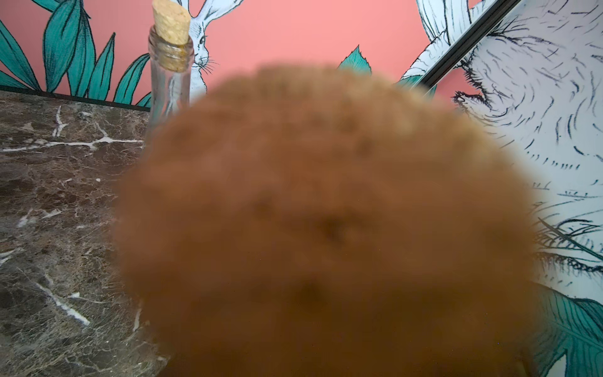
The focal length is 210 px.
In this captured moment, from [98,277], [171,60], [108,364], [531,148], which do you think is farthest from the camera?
[531,148]

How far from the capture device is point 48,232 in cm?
30.7

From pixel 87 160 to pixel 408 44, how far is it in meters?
0.773

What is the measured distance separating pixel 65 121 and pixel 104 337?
1.191 feet

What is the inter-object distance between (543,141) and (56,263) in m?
0.929

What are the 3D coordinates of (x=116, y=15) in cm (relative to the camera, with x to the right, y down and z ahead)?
(-30.9, -26.8, 36.1)

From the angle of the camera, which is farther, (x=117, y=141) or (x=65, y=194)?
(x=117, y=141)

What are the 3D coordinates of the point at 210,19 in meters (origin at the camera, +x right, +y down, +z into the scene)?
(-0.164, -0.293, 0.404)

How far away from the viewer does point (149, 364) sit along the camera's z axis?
0.286m

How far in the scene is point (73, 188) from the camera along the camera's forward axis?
345 mm

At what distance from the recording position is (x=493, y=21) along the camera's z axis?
54.4 cm

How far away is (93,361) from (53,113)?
0.402 meters

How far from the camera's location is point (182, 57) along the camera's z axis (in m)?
0.151

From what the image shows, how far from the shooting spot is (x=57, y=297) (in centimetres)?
28.0

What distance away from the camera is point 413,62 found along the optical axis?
0.629 meters

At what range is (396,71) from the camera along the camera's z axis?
0.639m

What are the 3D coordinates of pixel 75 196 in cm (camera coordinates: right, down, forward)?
(-35.7, 2.2, 34.2)

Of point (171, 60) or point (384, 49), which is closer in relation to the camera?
point (171, 60)

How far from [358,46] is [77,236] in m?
0.671

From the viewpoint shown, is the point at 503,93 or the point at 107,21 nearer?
the point at 107,21

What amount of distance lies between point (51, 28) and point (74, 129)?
0.155 meters

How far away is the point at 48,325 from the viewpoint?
265 millimetres

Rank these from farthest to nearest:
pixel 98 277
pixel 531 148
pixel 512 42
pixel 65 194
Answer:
pixel 512 42, pixel 531 148, pixel 65 194, pixel 98 277
